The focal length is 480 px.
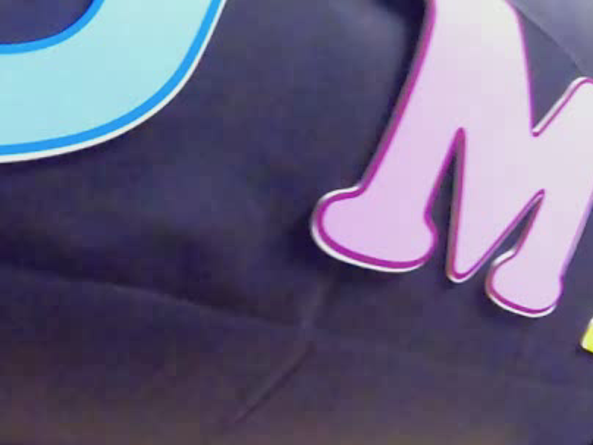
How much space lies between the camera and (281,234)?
0.943ft

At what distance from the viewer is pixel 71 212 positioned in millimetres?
238

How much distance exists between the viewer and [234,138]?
25.8 centimetres

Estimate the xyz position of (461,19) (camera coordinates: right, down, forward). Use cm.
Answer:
(11.4, -15.3, 26.8)

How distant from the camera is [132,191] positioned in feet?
0.810

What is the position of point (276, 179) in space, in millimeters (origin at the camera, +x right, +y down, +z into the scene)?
(-11, -28, 274)

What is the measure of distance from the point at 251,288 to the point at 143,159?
0.380 feet

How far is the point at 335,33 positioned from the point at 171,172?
0.135 metres

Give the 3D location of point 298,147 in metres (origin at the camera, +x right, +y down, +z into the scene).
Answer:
(0.003, -0.050, 0.273)

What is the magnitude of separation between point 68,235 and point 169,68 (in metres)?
0.120

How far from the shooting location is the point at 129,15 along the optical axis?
209 millimetres

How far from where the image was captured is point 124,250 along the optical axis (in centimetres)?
25.6

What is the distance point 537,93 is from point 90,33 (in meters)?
0.294

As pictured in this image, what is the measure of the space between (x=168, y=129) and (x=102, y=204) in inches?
2.35

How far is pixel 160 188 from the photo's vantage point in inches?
9.91

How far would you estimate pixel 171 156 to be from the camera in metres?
0.248

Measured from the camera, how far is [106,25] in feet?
0.678

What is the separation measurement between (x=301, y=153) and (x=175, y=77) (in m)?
0.086
